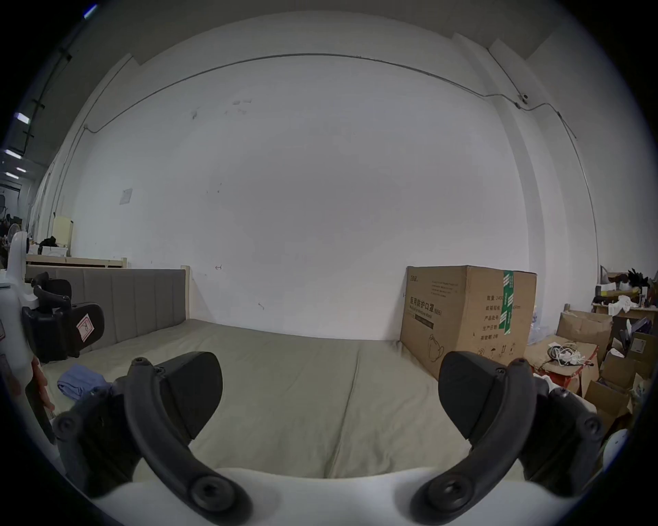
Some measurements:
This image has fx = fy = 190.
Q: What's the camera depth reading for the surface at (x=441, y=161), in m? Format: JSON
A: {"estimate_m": 1.22}
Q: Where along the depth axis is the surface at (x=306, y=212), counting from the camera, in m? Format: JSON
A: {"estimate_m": 1.22}
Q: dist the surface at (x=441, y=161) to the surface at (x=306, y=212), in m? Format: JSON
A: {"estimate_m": 1.13}
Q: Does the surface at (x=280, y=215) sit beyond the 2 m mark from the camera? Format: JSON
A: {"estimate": false}
